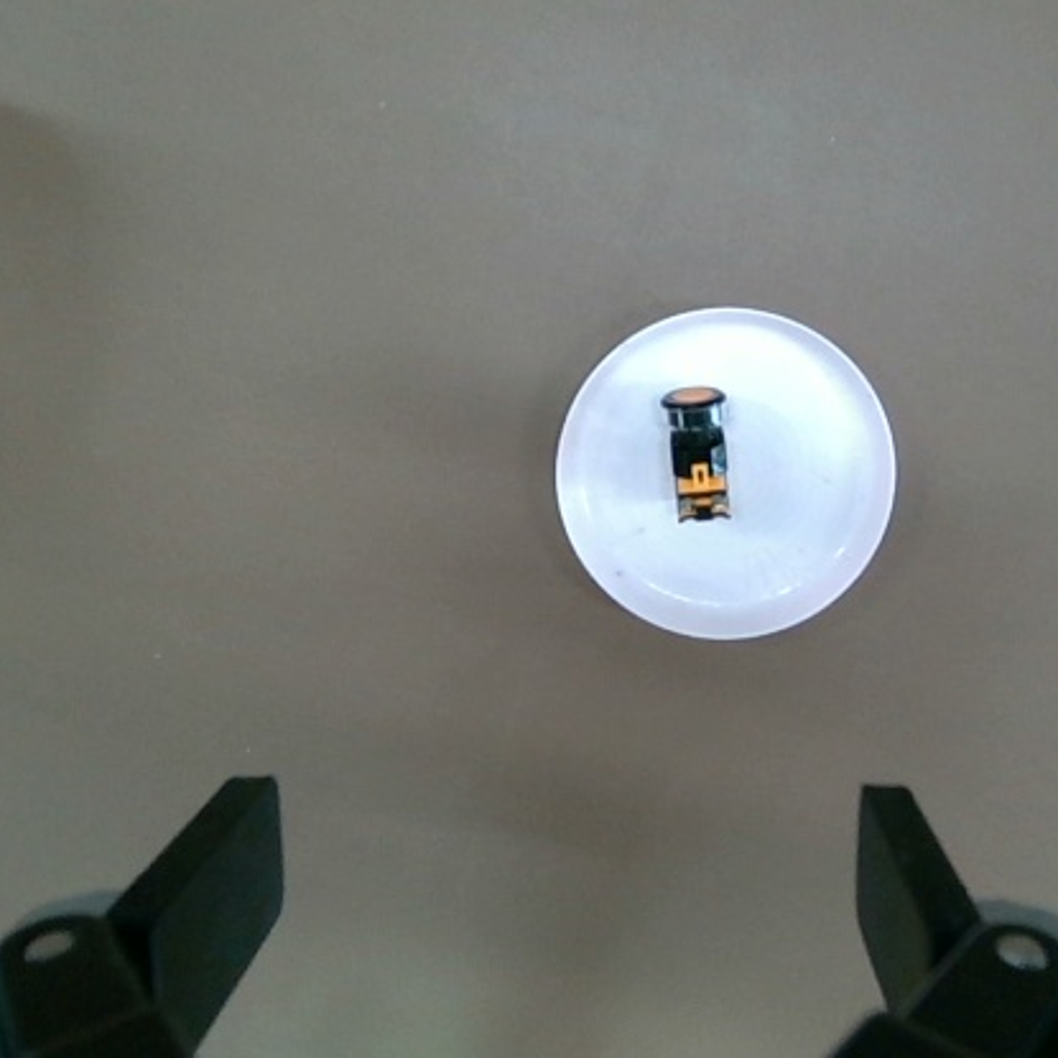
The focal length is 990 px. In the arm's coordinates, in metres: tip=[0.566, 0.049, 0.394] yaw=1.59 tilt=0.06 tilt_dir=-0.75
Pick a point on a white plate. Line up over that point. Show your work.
White plate: at (804, 421)
Spot straight below the gripper: (645, 446)
Gap right in the picture ≈ 0.088 m
Gap up in the picture ≈ 0.012 m
Picture right, in the arm's axes = (cos(yaw), sin(yaw)) = (cos(1.59), sin(1.59)) = (-0.019, 1.000)
Picture up, in the arm's axes = (-sin(yaw), cos(yaw)) = (-1.000, -0.019)
Move = gap right * picture right + gap up * picture up = 0.088 * (-0.019, 1.000) + 0.012 * (-1.000, -0.019) = (-0.014, 0.088) m
Goal = tip + move = (0.566, 0.049) + (-0.014, 0.088) = (0.552, 0.137) m
Length of the move = sqrt((-0.014)^2 + 0.088^2) = 0.089 m
Lined up to begin with (within 0.02 m)? 0.089 >= 0.02, so no
